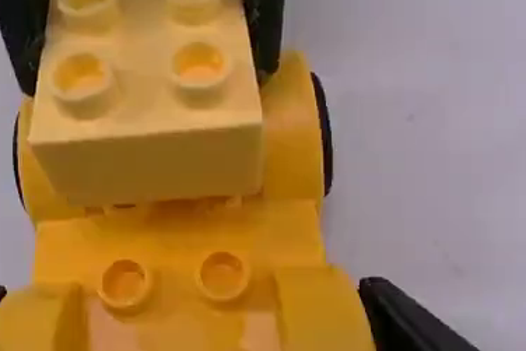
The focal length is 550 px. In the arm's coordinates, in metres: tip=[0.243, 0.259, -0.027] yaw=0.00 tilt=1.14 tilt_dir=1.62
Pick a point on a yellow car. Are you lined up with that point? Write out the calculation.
Yellow car: at (174, 239)
Where the gripper would land if lowered straight down: (186, 313)
Gap right in the image: about -0.001 m
Gap up in the image: about 0.010 m
Image right, in the arm's axes = (cos(yaw), sin(yaw)) = (cos(0.00), sin(0.00)) = (1.000, 0.000)
Image up, in the arm's axes = (-sin(yaw), cos(yaw)) = (0.000, 1.000)
Move = gap right * image right + gap up * image up = -0.001 * (1.000, 0.000) + 0.010 * (0.000, 1.000) = (-0.001, 0.010) m
New position = tip + move = (0.243, 0.259) + (-0.001, 0.010) = (0.242, 0.269) m
Distance to move = sqrt((-0.001)^2 + 0.010^2) = 0.010 m
Lined up (within 0.02 m)? 0.010 < 0.02, so yes
